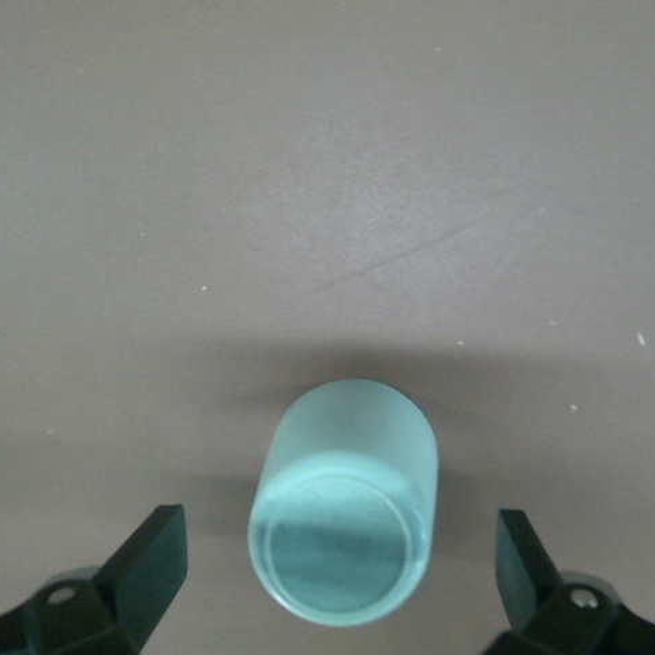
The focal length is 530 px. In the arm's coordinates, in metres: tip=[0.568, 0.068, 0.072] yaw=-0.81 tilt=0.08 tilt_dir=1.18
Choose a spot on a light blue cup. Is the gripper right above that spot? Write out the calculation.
Light blue cup: at (340, 531)
Going straight down, the gripper lands at: (346, 521)
Error right in the image ≈ -0.001 m
Error up in the image ≈ 0.000 m
Image right, in the arm's axes = (cos(yaw), sin(yaw)) = (cos(-0.81), sin(-0.81)) = (0.689, -0.724)
Image up, in the arm's axes = (-sin(yaw), cos(yaw)) = (0.724, 0.689)
Move = error right × image right + error up × image up = -0.001 × (0.689, -0.724) + 0.000 × (0.724, 0.689) = (-0.001, 0.001) m
New position = tip + move = (0.568, 0.068) + (-0.001, 0.001) = (0.567, 0.069) m
Length of the move = √((-0.001)² + 0.001²) = 0.001 m
Lined up (within 0.02 m)? 0.001 < 0.02, so yes
